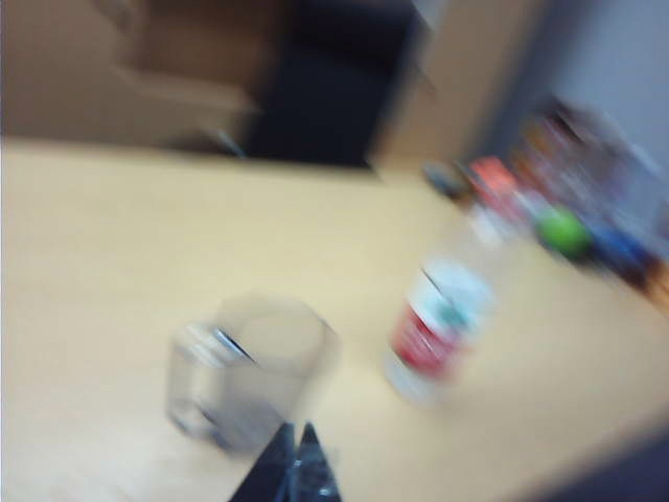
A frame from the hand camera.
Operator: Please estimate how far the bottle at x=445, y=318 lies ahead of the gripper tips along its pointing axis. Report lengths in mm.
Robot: 290 millimeters
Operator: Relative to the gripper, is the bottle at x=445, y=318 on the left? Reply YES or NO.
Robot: NO
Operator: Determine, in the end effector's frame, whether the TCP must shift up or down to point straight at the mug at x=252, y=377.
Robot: down
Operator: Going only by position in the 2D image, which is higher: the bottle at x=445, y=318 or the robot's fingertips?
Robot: the bottle at x=445, y=318
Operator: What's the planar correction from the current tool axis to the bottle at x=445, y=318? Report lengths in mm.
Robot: right: 101 millimeters and down: 187 millimeters
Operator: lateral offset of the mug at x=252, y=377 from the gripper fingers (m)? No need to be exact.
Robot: left: 0.05 meters
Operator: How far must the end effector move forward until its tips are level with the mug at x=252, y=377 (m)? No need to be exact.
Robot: 0.17 meters
